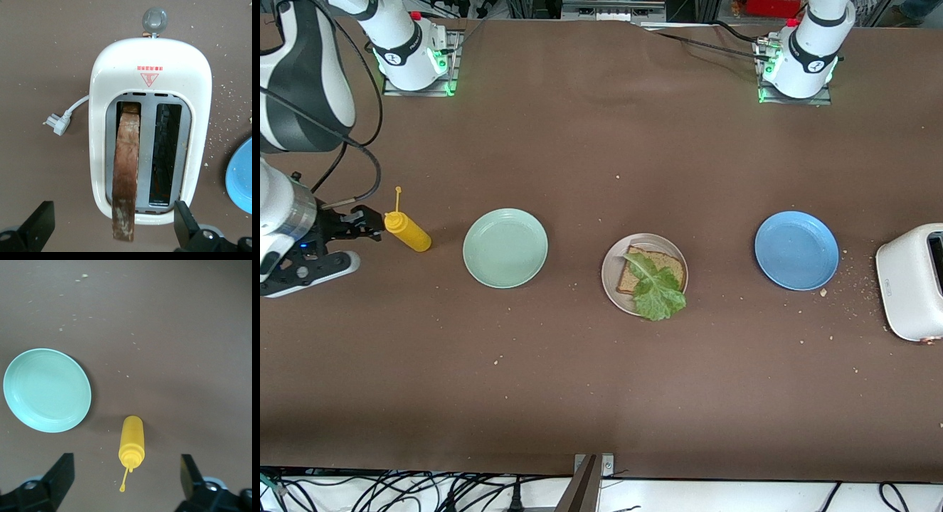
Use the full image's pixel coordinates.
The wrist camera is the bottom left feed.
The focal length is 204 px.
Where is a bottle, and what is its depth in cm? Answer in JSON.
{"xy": [131, 444], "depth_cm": 37.3}
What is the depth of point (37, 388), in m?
0.478
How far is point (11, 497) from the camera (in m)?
0.105
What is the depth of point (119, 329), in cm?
44.6
